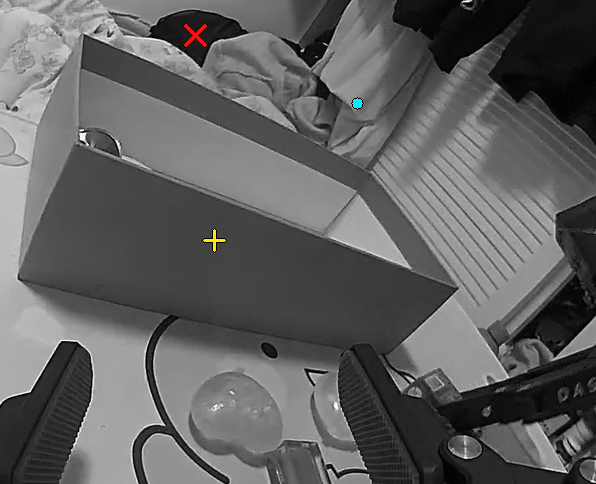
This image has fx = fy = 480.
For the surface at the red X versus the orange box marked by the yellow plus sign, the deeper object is the surface at the red X.
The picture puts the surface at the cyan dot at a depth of one thousand one hundred forty-eight millimetres.
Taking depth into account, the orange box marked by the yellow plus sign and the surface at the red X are one thousand two hundred sixty-four millimetres apart.
